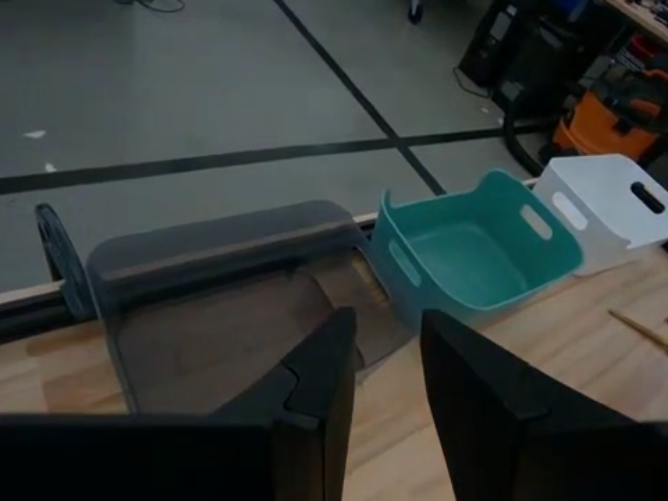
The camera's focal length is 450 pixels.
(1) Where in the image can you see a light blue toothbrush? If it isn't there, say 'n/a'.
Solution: n/a
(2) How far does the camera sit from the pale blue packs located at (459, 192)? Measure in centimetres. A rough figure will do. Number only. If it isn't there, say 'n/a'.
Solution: n/a
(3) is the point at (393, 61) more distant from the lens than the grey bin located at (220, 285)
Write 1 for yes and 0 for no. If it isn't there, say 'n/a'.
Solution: 1
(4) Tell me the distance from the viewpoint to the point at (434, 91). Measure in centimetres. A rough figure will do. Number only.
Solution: 277
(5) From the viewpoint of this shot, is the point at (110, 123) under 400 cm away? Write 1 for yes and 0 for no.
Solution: 1
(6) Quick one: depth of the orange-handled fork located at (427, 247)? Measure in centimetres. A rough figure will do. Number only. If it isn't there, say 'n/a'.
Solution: n/a
